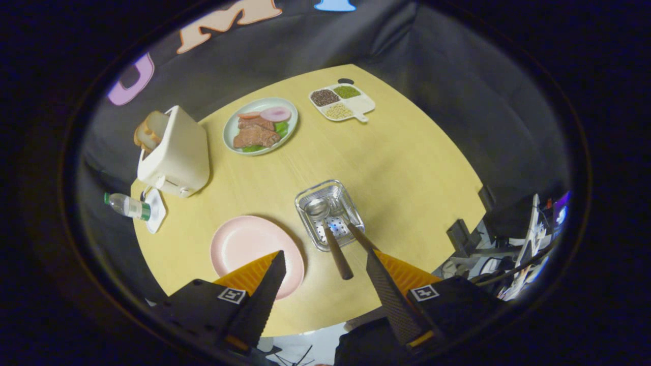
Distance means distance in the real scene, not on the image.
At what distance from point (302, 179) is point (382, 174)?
179 millimetres

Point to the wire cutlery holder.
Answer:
(347, 203)

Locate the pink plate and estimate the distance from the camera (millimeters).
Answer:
[244,246], 291 millimeters

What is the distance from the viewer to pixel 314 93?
0.422 metres

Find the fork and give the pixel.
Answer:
[357, 235]

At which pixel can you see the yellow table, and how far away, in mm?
[396,167], 371 mm

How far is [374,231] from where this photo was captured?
1.052 ft

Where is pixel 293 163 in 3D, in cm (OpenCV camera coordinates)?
(-8.0, -6.6, 36.3)

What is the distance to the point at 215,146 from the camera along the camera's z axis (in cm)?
36.8

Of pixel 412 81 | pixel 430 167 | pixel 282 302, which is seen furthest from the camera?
pixel 412 81

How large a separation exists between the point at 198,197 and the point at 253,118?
0.895ft

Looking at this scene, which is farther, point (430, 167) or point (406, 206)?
point (430, 167)

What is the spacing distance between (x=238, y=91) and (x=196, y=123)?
0.893ft

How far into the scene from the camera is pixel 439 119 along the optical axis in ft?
2.208

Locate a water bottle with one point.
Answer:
(127, 206)

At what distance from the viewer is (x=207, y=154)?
13.37 inches

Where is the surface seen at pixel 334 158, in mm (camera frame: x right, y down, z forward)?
(12, -80, 371)

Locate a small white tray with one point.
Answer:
(156, 211)

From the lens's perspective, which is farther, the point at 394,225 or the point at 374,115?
the point at 374,115

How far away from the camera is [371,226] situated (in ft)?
1.063

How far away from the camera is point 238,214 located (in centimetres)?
32.0

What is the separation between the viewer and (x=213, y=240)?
27.0cm

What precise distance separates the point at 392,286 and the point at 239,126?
18.63 inches
